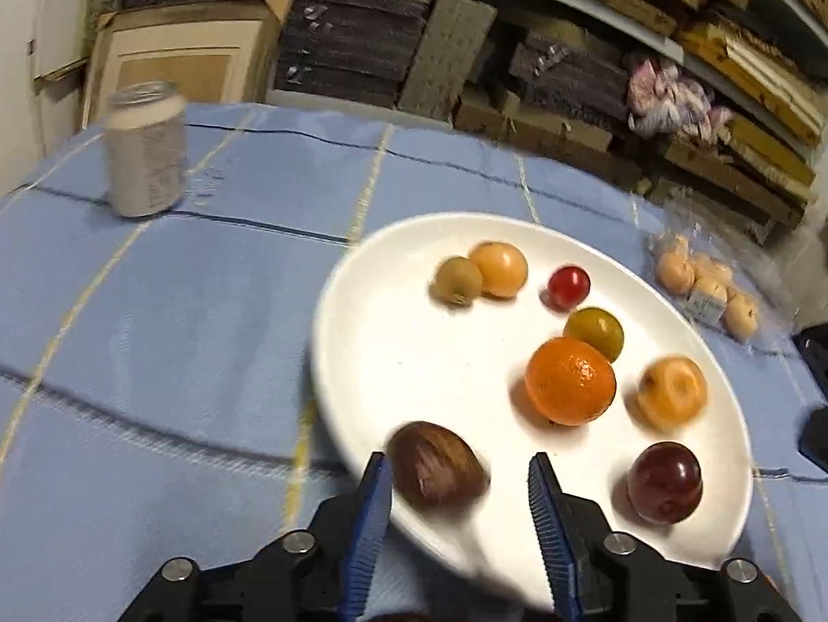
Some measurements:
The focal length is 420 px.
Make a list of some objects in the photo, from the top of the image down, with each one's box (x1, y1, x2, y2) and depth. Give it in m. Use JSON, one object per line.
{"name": "white can", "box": [103, 81, 186, 218], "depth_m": 0.184}
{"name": "clear plastic fruit bag", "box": [649, 192, 795, 353], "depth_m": 0.379}
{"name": "white plate", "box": [312, 214, 752, 608], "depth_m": 0.206}
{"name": "yellow fruit", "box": [469, 242, 528, 298], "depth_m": 0.257}
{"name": "yellow fruit", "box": [656, 251, 696, 296], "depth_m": 0.374}
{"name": "yellow fruit", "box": [694, 254, 734, 288], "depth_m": 0.376}
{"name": "green olive fruit", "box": [431, 257, 483, 307], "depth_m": 0.240}
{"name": "red cherry", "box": [546, 265, 591, 312], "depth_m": 0.271}
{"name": "yellow fruit", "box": [694, 273, 728, 304], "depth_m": 0.373}
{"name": "yellow fruit", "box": [722, 293, 759, 341], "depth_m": 0.370}
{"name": "yellow fruit", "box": [563, 307, 624, 363], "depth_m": 0.231}
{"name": "small orange fruit", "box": [524, 337, 617, 426], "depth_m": 0.194}
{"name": "yellow fruit", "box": [636, 356, 708, 433], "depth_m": 0.221}
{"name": "dark brown fruit", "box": [387, 421, 489, 511], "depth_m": 0.142}
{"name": "dark brown fruit", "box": [627, 441, 703, 524], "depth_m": 0.171}

